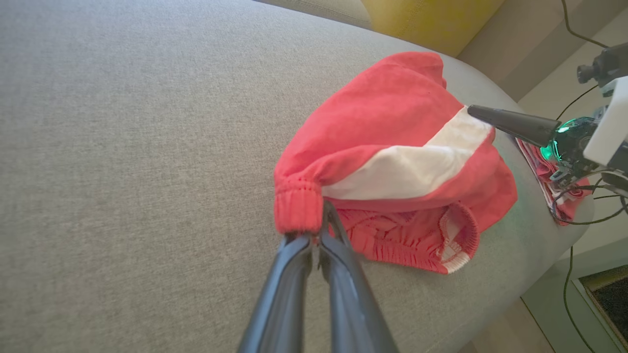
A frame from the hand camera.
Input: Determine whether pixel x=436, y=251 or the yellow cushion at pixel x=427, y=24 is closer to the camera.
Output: pixel x=436, y=251
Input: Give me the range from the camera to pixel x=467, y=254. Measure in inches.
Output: around 7.0 in
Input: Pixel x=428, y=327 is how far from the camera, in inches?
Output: around 7.1 in
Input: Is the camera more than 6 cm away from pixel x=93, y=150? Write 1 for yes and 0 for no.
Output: 1
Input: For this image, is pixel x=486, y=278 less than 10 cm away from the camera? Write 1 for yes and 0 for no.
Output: 0
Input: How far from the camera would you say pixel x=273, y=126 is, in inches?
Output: around 7.6 in
